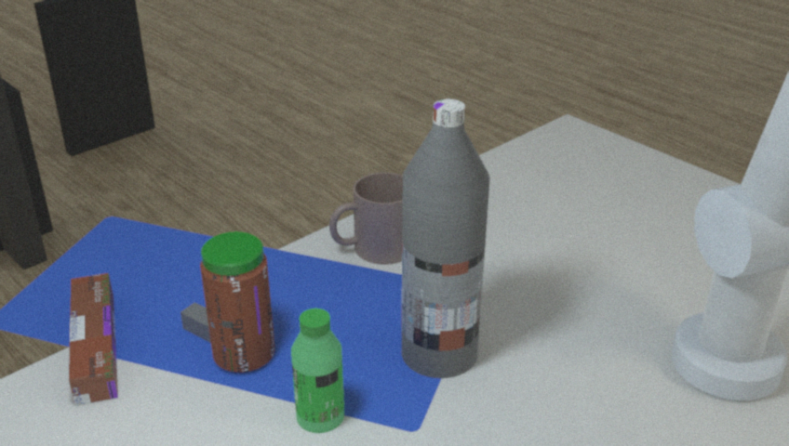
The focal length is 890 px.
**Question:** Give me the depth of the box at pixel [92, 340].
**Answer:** 98.8 centimetres.

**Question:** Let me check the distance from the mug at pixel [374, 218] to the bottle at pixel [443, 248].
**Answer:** 25.5 centimetres.

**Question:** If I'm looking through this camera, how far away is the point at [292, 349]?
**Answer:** 88.8 centimetres.

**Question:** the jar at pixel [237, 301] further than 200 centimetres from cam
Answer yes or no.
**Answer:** No.

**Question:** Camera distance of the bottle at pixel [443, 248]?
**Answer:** 89.8 centimetres.

